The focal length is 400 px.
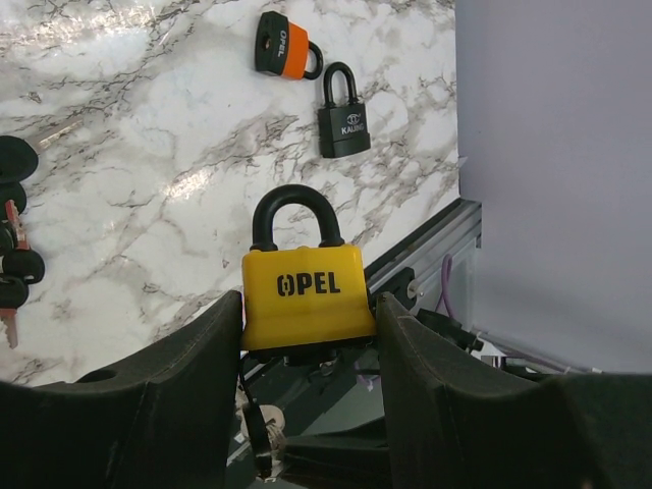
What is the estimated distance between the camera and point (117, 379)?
7.0cm

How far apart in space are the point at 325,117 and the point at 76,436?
0.373 m

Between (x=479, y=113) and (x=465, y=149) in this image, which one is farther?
(x=465, y=149)

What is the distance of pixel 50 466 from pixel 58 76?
10.82 inches

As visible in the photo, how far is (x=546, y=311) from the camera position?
0.704 meters

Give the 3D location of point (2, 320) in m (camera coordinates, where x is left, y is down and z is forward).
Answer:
(0.210, 0.046, 0.255)

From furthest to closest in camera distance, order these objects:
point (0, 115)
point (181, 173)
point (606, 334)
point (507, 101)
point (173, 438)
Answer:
point (606, 334) → point (507, 101) → point (181, 173) → point (0, 115) → point (173, 438)

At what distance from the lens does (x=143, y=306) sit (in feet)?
1.051

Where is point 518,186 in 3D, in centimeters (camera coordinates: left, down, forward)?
(-30.0, -9.9, 62.9)

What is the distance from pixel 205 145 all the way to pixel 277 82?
91 millimetres

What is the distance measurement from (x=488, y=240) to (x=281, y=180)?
0.468 meters

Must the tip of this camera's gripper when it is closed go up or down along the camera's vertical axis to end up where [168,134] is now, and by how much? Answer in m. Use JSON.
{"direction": "up", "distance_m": 0.106}

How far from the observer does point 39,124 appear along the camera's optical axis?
24.4cm

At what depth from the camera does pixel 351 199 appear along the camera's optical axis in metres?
0.467

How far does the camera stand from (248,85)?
0.337 metres

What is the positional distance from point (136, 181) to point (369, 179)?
270mm

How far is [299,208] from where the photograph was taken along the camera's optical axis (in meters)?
0.412

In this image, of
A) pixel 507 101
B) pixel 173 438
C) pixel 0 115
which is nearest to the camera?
pixel 173 438

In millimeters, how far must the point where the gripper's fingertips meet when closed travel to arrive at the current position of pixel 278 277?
19

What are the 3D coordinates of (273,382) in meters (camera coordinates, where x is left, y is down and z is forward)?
(0.062, 0.150, 0.450)

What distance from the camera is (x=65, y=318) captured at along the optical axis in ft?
0.924

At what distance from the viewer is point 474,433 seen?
5.1 centimetres

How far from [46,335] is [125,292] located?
0.058 metres

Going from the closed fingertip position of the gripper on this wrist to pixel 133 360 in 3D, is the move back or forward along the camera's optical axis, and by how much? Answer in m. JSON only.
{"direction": "back", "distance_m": 0.065}

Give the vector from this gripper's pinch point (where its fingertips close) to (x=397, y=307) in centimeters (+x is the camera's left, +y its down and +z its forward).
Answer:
(-2.8, -0.1, -2.6)

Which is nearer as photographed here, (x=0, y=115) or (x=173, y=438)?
(x=173, y=438)
